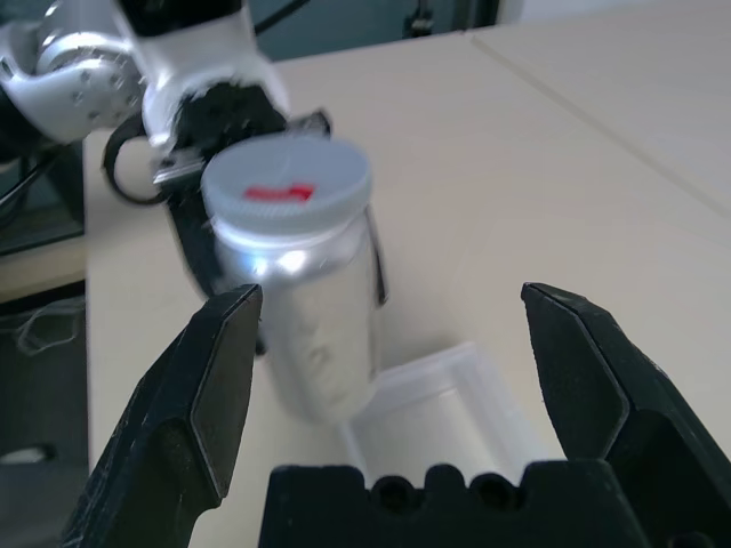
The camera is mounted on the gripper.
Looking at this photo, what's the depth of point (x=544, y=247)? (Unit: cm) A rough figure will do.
43

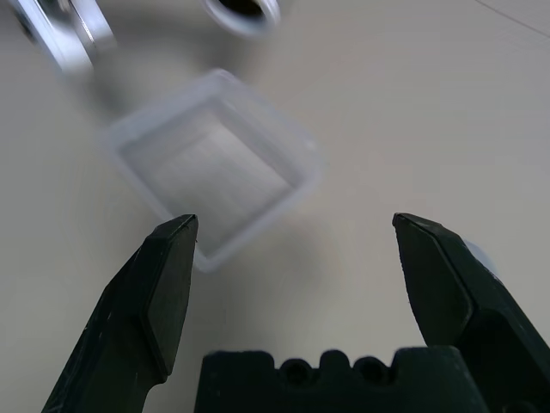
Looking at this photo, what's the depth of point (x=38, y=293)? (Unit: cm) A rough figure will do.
20

